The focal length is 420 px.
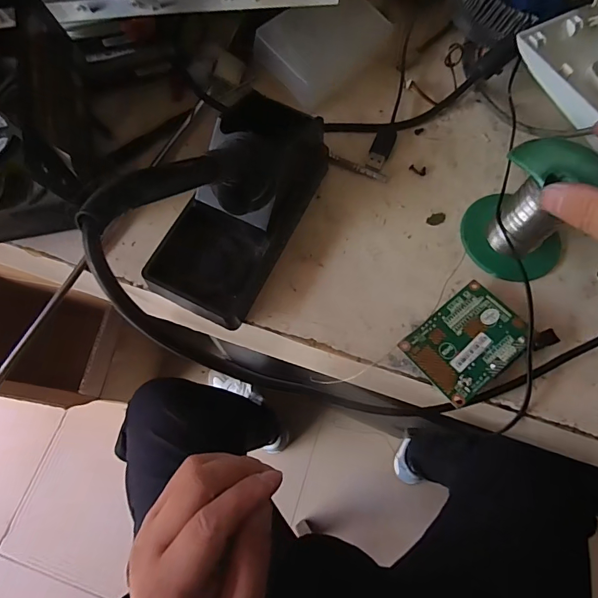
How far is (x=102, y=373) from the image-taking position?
28.74 inches

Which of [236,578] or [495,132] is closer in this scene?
[236,578]

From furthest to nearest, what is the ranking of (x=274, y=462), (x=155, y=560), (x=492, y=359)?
1. (x=274, y=462)
2. (x=492, y=359)
3. (x=155, y=560)

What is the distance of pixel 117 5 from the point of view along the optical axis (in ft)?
0.967

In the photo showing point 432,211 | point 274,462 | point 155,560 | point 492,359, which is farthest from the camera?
point 274,462

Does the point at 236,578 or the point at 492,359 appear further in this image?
the point at 492,359

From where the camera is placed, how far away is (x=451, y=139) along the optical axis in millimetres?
334

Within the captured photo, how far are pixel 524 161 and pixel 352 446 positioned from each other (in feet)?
2.815

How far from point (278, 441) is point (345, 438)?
0.173 meters

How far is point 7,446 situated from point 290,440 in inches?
32.20

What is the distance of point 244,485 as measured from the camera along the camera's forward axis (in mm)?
227

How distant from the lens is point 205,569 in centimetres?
20.8

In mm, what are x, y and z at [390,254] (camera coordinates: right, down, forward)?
(66, -33, 302)

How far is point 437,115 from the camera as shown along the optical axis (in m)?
0.340

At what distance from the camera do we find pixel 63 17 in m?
0.293

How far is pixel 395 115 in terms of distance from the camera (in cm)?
33.5

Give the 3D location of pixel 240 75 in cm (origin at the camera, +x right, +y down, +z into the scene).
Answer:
(-4.7, -17.9, 32.6)

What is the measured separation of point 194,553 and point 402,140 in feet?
1.012

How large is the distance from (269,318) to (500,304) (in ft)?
0.501

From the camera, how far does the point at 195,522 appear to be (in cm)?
21.5

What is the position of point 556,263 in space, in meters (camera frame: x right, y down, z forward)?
(0.183, -0.026, 0.299)

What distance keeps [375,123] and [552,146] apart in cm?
13.1

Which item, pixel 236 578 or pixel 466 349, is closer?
pixel 236 578
